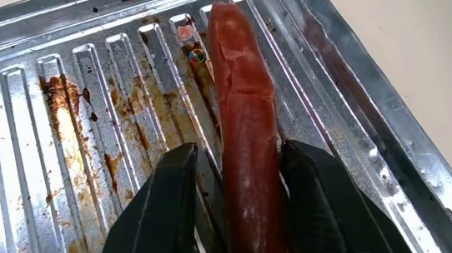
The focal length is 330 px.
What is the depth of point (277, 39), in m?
0.13
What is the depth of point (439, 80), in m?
0.13
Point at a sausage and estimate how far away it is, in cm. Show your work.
Location: (247, 176)
Edge pixels: (223, 148), (276, 143)
Span in pixels = √((276 − 223)² + (148 − 143)²) = 53 px
True span ≈ 1.5 cm
Depth = focal length × true span / span in pixels = 330 × 1.5 / 53 = 9.3 cm
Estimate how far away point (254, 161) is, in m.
0.09
